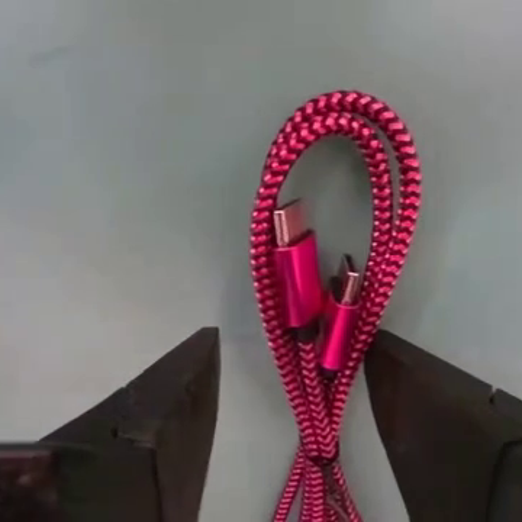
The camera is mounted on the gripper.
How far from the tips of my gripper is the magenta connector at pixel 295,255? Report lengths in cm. 3.1 cm.
